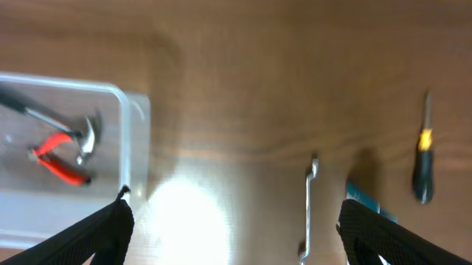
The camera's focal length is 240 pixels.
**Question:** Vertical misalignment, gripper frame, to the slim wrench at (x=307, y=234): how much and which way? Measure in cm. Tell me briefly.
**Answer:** You need 21.5 centimetres down.

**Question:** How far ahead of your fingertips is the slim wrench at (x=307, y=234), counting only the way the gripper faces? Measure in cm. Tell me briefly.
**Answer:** Looks like 18.7 centimetres.

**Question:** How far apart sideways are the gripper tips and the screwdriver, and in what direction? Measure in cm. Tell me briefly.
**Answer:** Just about 25.4 centimetres right.

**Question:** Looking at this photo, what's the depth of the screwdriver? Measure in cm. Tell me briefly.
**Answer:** Approximately 31.8 centimetres.

